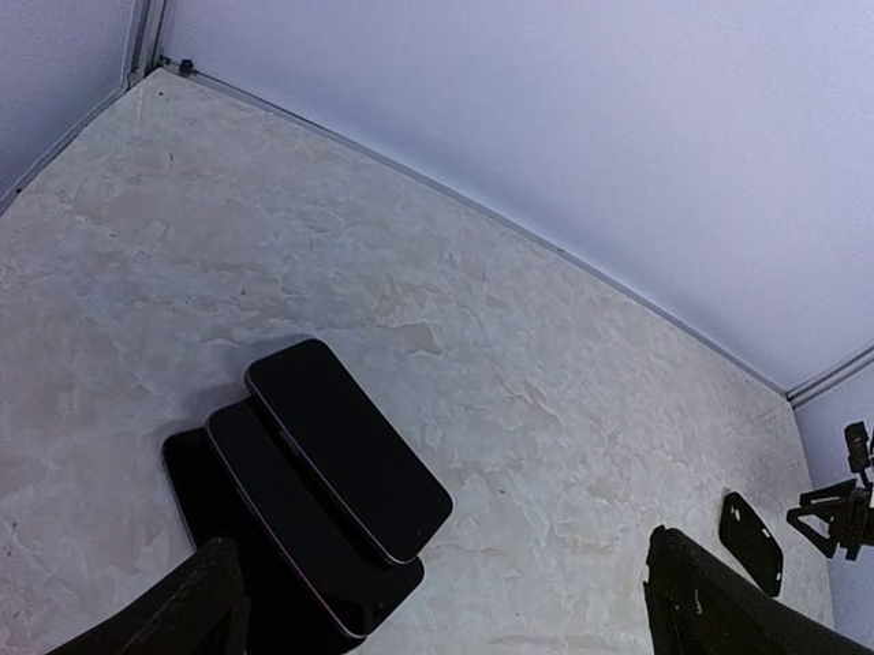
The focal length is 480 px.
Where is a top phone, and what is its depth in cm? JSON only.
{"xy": [348, 450], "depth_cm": 27.6}
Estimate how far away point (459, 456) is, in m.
0.333
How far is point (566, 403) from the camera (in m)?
0.417
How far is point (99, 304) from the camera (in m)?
0.252
